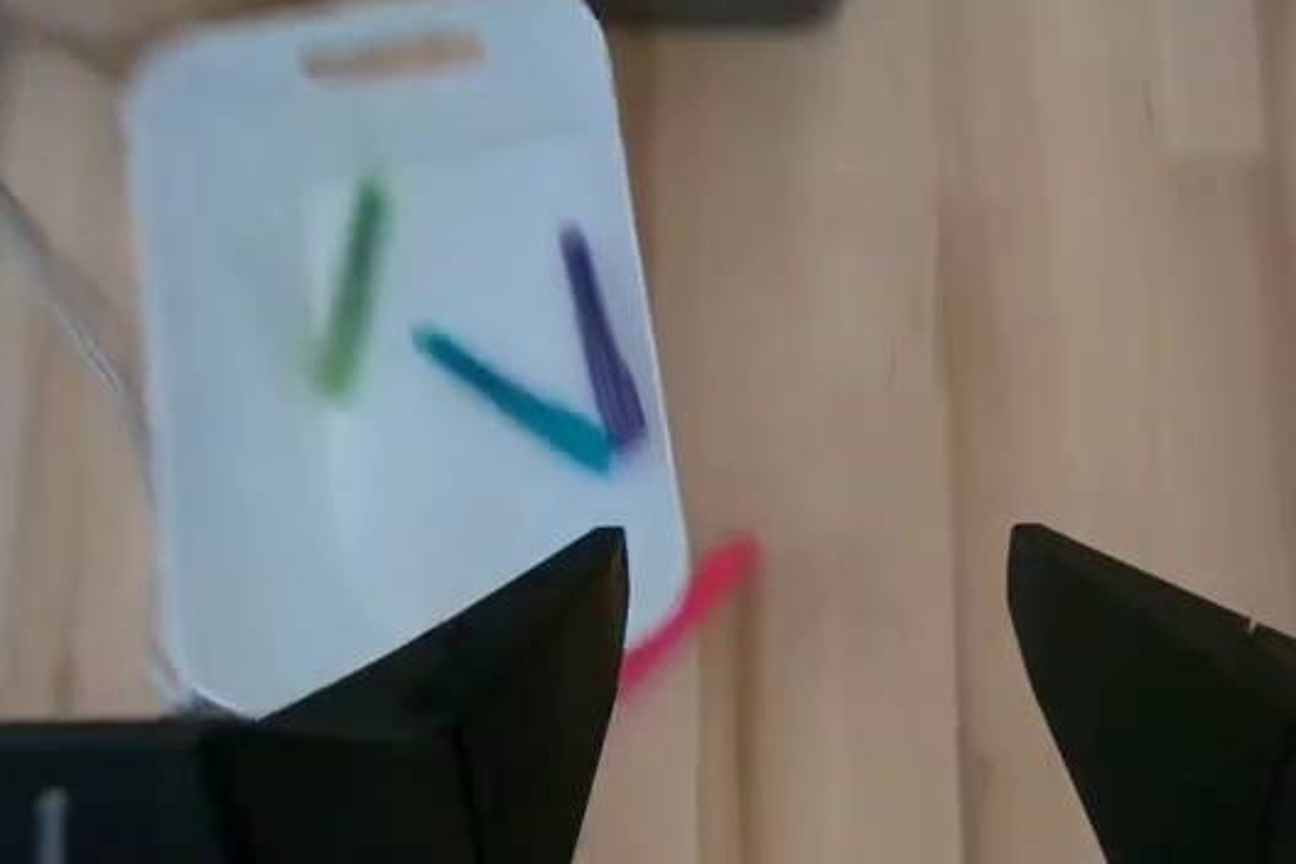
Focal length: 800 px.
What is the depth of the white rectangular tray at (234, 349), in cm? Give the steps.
Real size ≈ 15.7 cm
Edge pixels: (146, 385), (645, 305)
Size in the image = √((645 − 146)² + (385 − 305)²) = 505 px
Depth = focal length × real size / size in the image = 800 × 15.7 / 505 = 24.9 cm
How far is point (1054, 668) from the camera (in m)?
0.09
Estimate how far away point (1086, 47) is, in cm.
32.3
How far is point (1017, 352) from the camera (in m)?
0.30
